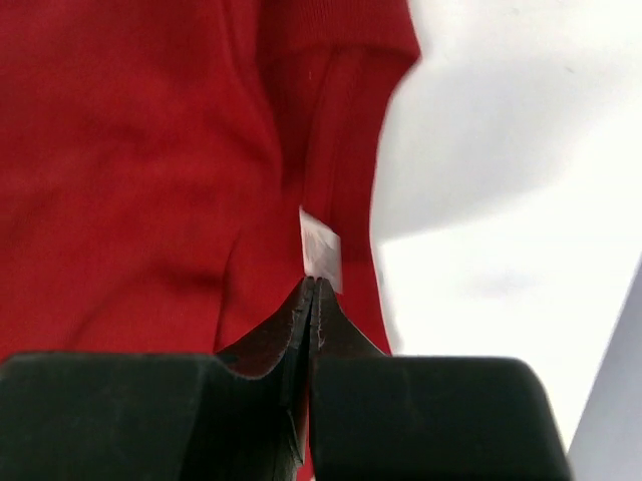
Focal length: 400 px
**Question:** 30 cm — is the dark red t-shirt at (130, 151) closer than that to the camera?
**Answer:** Yes.

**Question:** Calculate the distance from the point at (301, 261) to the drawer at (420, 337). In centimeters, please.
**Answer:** No drawer in view, so I can't say.

**Question:** ok so the point at (600, 436) and the point at (353, 87), which one is further away from the camera in this shot
**Answer:** The point at (600, 436).

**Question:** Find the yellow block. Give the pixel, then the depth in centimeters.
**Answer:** The camera can't see the yellow block from here.

**Question:** Which one is closer up, the small white label or the point at (171, 87)?
**Answer:** The point at (171, 87).

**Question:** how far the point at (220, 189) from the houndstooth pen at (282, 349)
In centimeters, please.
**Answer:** I don't see a houndstooth pen.

